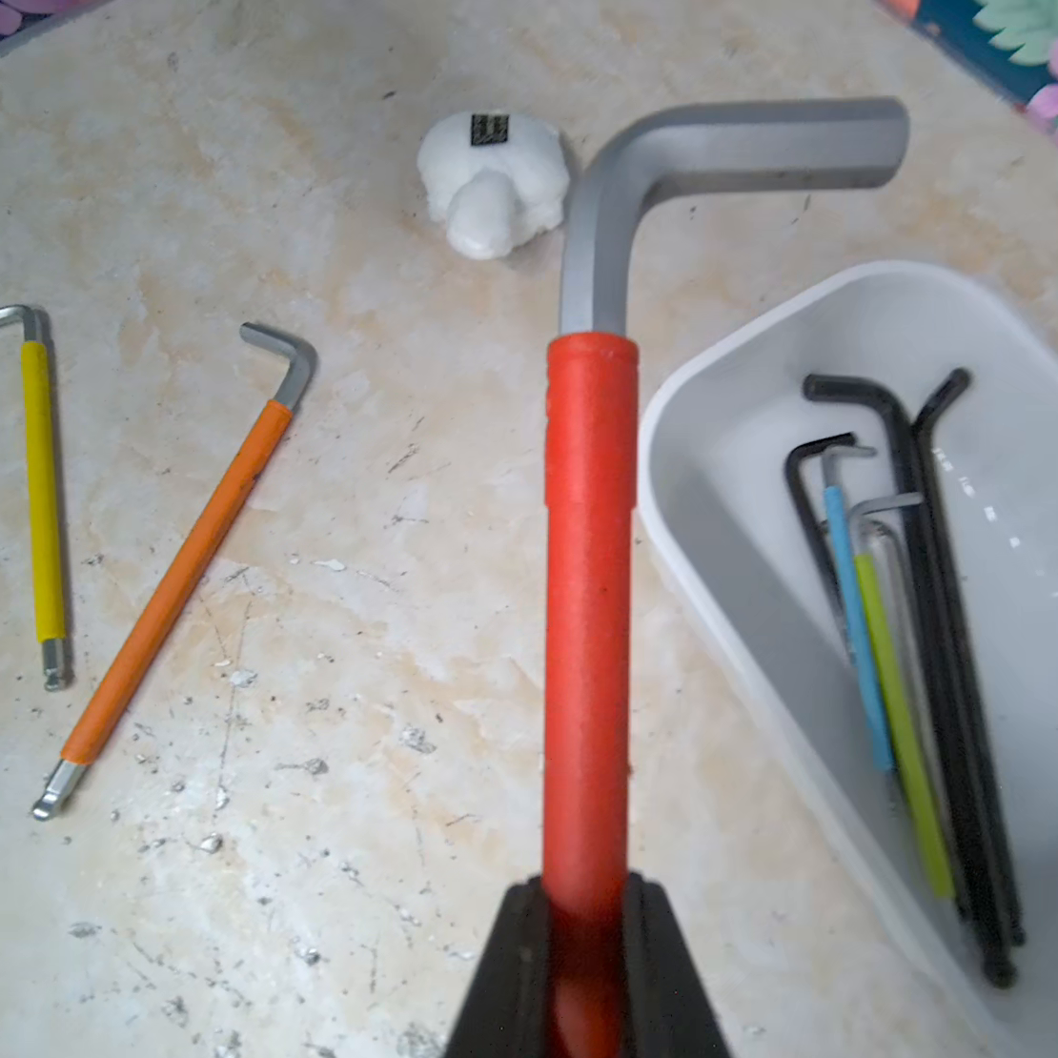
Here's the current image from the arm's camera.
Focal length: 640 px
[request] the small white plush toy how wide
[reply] roughly 0.066 meters
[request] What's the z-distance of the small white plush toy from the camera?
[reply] roughly 0.290 meters
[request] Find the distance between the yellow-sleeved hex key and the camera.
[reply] roughly 0.294 meters
